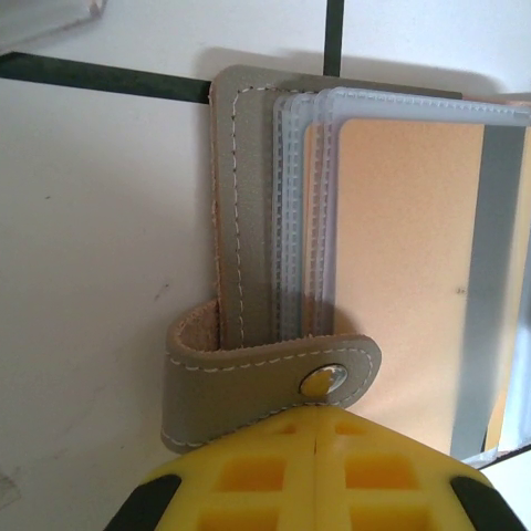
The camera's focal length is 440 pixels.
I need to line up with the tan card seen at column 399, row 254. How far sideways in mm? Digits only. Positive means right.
+17
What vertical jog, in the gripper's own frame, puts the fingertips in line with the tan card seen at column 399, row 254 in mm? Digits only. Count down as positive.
-35
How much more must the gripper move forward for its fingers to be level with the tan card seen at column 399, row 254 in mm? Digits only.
13
